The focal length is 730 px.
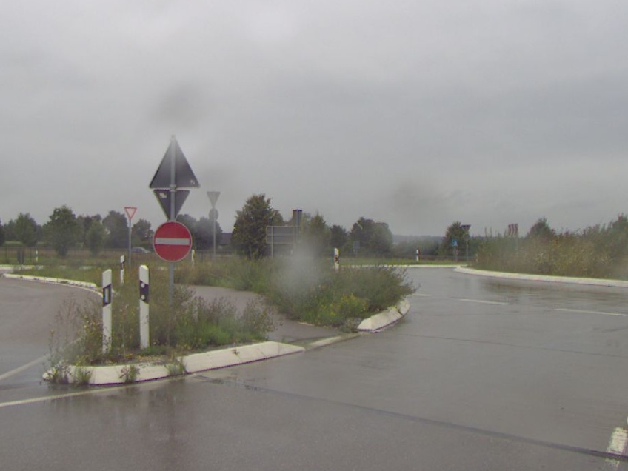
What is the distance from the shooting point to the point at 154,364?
8.70 metres

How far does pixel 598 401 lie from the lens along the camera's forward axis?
7.01 m

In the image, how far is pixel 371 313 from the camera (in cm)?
1414

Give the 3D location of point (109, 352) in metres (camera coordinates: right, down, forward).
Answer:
(-2.58, 1.42, 8.88)

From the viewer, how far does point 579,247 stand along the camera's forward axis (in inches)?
1180

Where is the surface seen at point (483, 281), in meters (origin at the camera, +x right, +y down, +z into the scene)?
(7.75, 2.05, 35.99)

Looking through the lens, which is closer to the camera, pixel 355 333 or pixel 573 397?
pixel 573 397

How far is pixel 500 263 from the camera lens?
3257 cm

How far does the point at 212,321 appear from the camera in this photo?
36.0 ft

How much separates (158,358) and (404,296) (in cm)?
1060

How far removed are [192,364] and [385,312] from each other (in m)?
6.35

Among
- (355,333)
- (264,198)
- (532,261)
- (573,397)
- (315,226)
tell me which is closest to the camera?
(573,397)

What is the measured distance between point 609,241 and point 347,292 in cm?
1837

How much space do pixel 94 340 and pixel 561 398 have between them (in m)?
5.19

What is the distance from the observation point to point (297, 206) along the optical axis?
43136 millimetres

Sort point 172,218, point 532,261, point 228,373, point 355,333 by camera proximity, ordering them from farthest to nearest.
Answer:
1. point 532,261
2. point 355,333
3. point 172,218
4. point 228,373

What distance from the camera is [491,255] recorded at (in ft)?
111

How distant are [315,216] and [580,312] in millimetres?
58335

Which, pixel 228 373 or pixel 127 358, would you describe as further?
pixel 228 373

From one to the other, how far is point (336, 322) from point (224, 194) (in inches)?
147

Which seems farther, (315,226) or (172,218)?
(315,226)

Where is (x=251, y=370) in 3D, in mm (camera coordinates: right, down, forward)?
(-885, 1789, 10039)

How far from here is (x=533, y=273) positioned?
2718 centimetres
